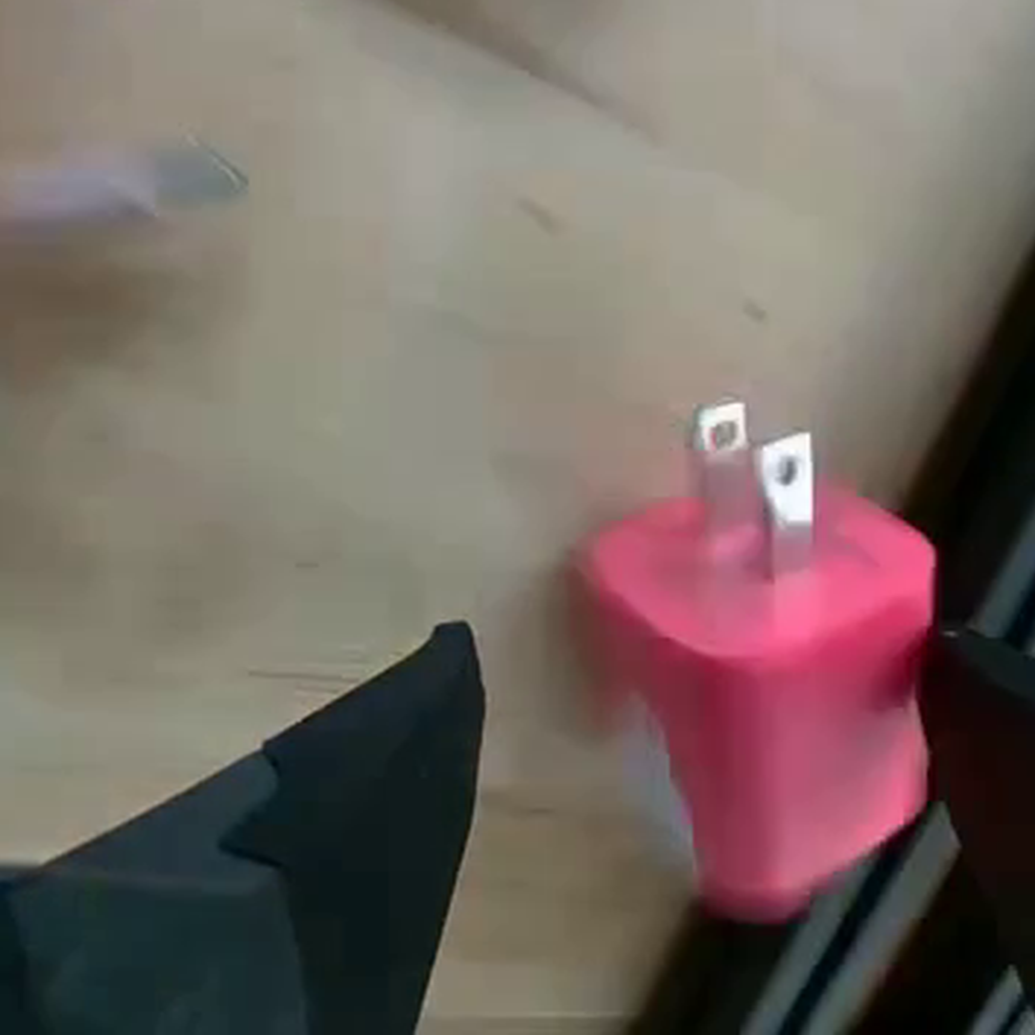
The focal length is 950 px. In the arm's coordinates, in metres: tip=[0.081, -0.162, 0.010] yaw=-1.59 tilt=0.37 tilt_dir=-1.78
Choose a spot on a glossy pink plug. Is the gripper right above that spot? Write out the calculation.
Glossy pink plug: pixel (776, 685)
Going straight down, the gripper lands at: (717, 672)
Gap right in the picture ≈ 0.002 m
Gap up in the picture ≈ 0.005 m
Picture right, in the arm's axes = (cos(yaw), sin(yaw)) = (cos(-1.59), sin(-1.59)) = (-0.019, -1.000)
Picture up, in the arm's axes = (-sin(yaw), cos(yaw)) = (1.000, -0.019)
Move = gap right × picture right + gap up × picture up = 0.002 × (-0.019, -1.000) + 0.005 × (1.000, -0.019) = (0.005, -0.002) m
Target = tip + move = (0.081, -0.162) + (0.005, -0.002) = (0.086, -0.164) m
Distance to move = √(0.005² + (-0.002)²) = 0.005 m
Lined up (within 0.02 m)? 0.005 < 0.02, so yes
